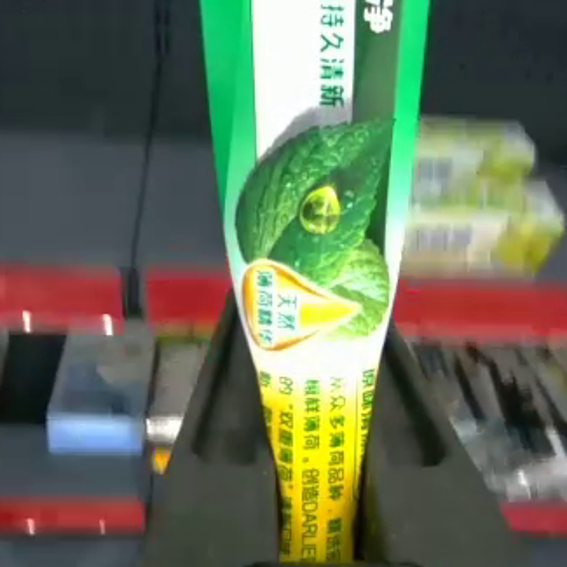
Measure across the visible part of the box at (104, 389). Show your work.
Physical span ≈ 11.7 cm
Endpoints: (56, 384), (148, 395)
Span in the image = √((148 - 56)² + (395 - 384)²) = 93 px
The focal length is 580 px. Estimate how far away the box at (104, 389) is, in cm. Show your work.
Depth = focal length · physical span / span in the image = 580 · 11.7 / 93 = 73.0 cm
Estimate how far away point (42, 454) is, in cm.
73.0
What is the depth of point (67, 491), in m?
0.71
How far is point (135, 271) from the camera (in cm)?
37.6
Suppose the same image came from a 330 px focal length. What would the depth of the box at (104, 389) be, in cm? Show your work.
Depth = focal length · physical span / span in the image = 330 · 11.7 / 93 = 41.5 cm
